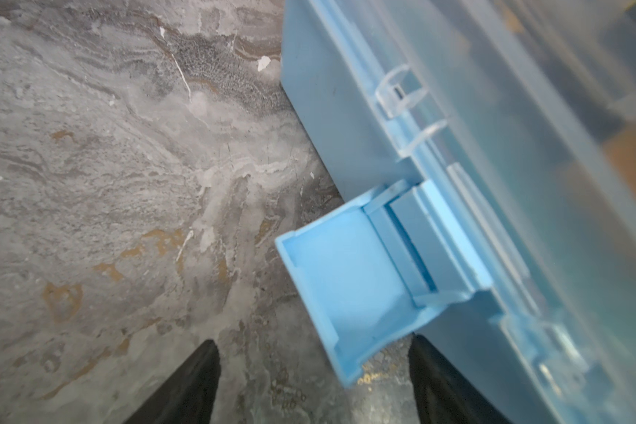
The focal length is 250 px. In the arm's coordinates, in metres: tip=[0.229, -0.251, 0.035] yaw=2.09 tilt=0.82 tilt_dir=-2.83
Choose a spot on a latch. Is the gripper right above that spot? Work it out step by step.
Latch: pixel (349, 281)
Where the gripper would land: (312, 353)
Offset right in the image ≈ 0.011 m
Offset up in the image ≈ 0.024 m
Image right, in the arm's axes = (cos(yaw), sin(yaw)) = (cos(2.09), sin(2.09)) = (-0.496, 0.868)
Image up, in the arm's axes = (-sin(yaw), cos(yaw)) = (-0.868, -0.496)
Move = offset right × image right + offset up × image up = 0.011 × (-0.496, 0.868) + 0.024 × (-0.868, -0.496) = (-0.026, -0.002) m
New position = tip + move = (0.229, -0.251) + (-0.026, -0.002) = (0.203, -0.253) m
Length of the move = √((-0.026)² + (-0.002)²) = 0.026 m
Lined up (within 0.02 m)? 0.026 ≥ 0.02, so no
